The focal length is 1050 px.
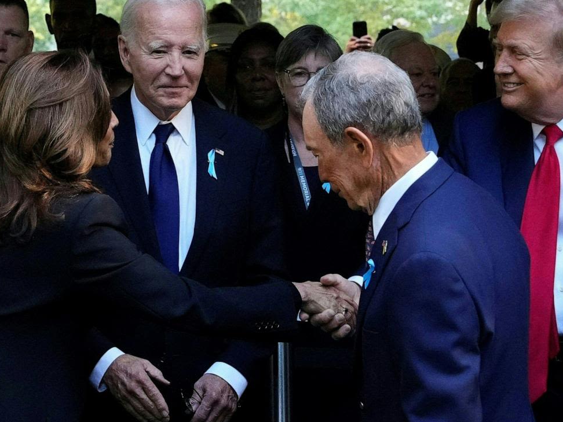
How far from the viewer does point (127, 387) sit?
3338mm

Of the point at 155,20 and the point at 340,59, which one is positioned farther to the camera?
the point at 155,20

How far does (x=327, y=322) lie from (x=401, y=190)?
3.22 feet

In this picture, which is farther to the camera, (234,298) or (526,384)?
(234,298)

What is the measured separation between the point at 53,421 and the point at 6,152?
2.42 feet

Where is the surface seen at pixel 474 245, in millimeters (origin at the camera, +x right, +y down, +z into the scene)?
(463, 83, 2522)

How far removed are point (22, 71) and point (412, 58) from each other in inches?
127

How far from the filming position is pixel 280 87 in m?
4.81

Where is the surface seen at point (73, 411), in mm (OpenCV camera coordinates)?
(-578, 559, 2943)

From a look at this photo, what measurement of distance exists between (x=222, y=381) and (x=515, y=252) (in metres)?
1.27

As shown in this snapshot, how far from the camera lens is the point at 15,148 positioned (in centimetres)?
281

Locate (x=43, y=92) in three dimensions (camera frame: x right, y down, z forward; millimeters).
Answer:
(-641, -319, 2838)

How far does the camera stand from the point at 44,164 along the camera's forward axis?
2828 mm

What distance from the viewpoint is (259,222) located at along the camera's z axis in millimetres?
3762

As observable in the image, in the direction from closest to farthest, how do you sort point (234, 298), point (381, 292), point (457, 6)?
point (381, 292)
point (234, 298)
point (457, 6)

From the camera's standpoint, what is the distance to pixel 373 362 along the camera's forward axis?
8.71 feet

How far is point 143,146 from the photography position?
145 inches

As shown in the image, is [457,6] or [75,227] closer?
[75,227]

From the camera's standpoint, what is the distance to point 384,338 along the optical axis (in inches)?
103

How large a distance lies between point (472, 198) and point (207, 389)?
4.25ft

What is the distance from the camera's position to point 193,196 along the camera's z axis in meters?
3.67

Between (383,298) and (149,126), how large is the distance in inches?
55.9

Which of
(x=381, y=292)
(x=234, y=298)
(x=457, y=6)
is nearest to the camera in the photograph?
(x=381, y=292)
